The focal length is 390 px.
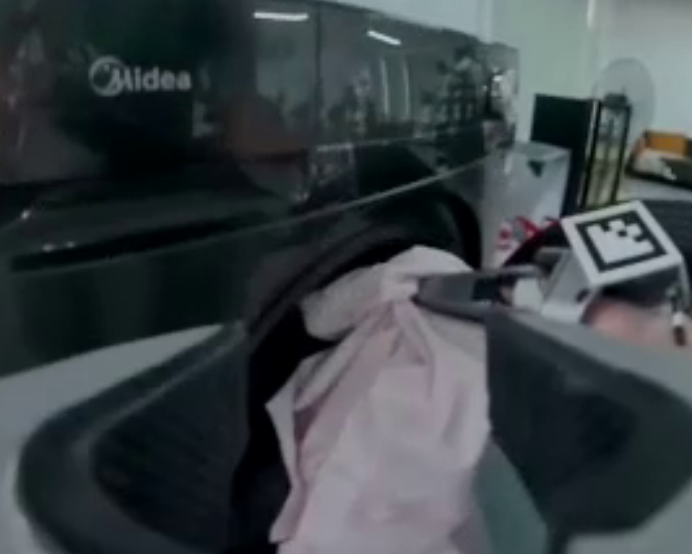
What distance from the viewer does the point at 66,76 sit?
4.99 inches

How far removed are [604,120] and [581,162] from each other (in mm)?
813

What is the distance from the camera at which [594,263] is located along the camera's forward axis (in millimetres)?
236

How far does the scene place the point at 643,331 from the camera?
217 millimetres

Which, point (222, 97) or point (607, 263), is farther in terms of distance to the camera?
point (607, 263)

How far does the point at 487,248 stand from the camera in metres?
0.539

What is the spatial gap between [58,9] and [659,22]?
609.7 cm

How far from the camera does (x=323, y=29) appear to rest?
7.62 inches

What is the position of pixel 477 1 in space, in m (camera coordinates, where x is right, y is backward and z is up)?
(0.676, -1.546, 1.326)

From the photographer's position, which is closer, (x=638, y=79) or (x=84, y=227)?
(x=84, y=227)

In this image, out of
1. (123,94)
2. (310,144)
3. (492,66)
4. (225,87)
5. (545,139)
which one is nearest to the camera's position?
(123,94)

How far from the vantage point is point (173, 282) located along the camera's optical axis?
0.205 meters

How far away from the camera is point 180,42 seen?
0.149 metres

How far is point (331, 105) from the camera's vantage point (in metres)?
0.222

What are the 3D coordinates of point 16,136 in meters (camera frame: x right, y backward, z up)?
(-0.135, -0.126, 0.045)

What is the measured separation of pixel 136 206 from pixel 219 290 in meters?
0.072

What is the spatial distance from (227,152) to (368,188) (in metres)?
0.118
